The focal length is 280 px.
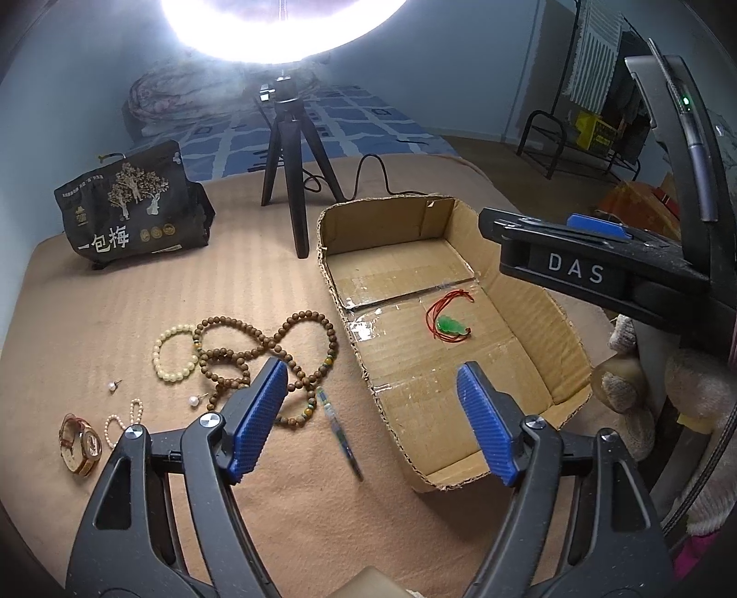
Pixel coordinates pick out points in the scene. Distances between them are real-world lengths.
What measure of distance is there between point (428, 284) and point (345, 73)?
148.8 centimetres

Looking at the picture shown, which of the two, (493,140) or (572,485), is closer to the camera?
(572,485)

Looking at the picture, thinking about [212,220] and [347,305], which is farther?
[212,220]

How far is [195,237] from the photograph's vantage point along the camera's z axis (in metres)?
0.305

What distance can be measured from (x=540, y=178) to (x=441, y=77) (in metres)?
0.853

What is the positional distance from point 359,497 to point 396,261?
0.238 metres

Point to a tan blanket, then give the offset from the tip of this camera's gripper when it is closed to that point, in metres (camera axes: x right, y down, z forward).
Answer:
[138, 295], offset (-0.276, -0.029, 0.129)

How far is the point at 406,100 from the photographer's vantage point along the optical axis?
55.82 inches

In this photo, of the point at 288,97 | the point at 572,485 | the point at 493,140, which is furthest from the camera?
the point at 493,140

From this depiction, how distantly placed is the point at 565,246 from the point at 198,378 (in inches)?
10.73

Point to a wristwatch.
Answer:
(83, 444)

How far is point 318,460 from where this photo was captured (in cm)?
18.1

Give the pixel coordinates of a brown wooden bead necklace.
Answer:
[295,343]

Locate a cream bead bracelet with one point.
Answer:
[173,352]

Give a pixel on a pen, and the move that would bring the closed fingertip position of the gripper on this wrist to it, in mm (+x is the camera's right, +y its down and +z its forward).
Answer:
(341, 430), offset (-21, 72, 67)

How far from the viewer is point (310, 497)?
0.531ft

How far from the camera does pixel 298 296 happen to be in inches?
11.07

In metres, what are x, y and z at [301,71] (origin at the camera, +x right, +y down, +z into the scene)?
(-0.238, -0.771, 0.760)

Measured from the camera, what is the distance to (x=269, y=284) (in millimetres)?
288

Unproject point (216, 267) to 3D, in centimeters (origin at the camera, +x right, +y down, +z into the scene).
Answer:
(-17.9, -2.7, 29.8)

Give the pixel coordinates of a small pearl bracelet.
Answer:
[125, 421]

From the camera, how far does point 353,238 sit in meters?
0.308

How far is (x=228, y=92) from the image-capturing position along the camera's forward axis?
722mm
